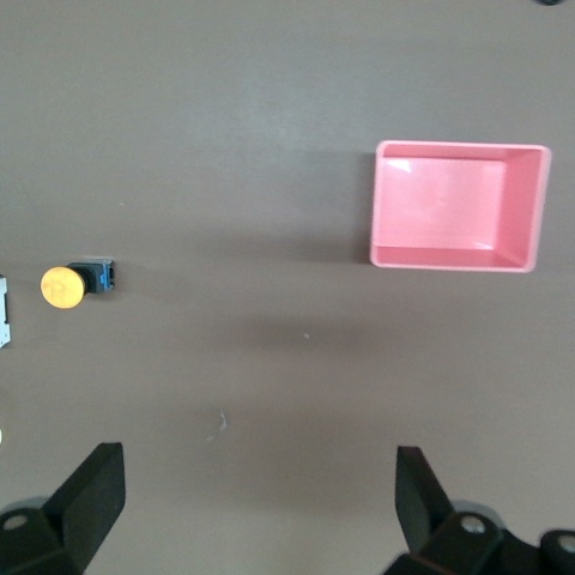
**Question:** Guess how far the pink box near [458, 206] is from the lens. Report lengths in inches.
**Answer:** about 18.5 in

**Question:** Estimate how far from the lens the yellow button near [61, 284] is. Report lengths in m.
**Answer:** about 0.422 m

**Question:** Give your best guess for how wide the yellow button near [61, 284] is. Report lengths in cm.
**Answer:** about 4.0 cm

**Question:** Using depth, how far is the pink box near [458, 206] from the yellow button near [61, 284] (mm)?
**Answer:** about 390 mm

